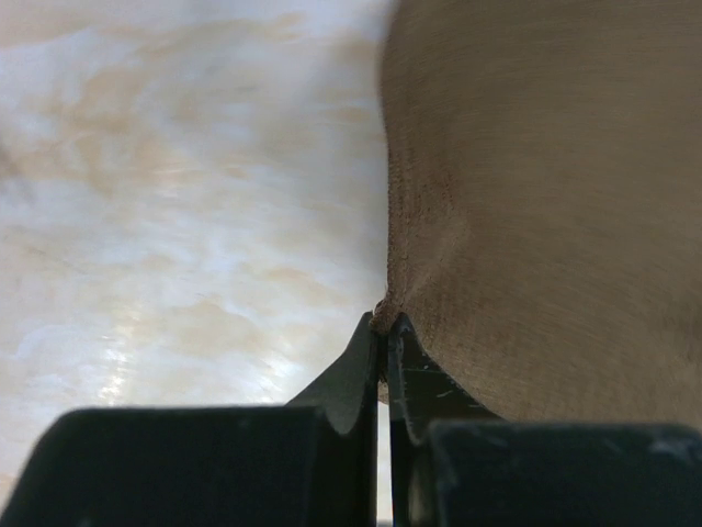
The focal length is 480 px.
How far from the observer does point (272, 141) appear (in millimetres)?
186

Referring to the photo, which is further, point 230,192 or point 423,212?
point 423,212

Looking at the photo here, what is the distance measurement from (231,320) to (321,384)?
14.2cm

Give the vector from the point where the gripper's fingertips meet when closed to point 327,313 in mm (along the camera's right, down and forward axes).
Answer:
(-23, 5, 87)

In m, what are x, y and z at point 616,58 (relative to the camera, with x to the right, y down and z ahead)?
(0.110, -0.085, 0.187)

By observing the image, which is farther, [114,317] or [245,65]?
[114,317]

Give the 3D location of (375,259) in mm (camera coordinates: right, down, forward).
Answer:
(12, -2, 226)

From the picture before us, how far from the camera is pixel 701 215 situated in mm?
217

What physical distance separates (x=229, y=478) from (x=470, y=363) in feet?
0.716

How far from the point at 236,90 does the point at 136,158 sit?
4.4cm

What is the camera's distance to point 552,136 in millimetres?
203

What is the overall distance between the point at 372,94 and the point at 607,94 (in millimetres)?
102

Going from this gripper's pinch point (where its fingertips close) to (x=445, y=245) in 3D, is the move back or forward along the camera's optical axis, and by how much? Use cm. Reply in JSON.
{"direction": "forward", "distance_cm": 7.2}

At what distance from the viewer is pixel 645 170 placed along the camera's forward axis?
8.25 inches

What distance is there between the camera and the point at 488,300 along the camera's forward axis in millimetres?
230

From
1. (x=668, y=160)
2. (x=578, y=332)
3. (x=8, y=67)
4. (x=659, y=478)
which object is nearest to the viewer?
(x=659, y=478)

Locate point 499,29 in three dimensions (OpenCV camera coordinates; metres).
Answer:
(0.058, -0.092, 0.181)

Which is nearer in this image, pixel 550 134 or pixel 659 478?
pixel 659 478

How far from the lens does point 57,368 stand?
0.214 m

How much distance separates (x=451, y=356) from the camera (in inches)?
9.15

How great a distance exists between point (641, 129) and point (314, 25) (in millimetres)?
148

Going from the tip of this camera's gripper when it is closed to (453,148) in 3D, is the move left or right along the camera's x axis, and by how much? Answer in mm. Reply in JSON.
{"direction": "right", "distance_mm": 34}

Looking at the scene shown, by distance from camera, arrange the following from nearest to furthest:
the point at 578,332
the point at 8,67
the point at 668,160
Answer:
the point at 8,67, the point at 668,160, the point at 578,332

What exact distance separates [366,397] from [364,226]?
13.7 centimetres

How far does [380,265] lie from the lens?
8.99 inches

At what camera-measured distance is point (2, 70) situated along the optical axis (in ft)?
0.507

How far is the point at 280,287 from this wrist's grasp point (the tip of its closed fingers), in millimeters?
84
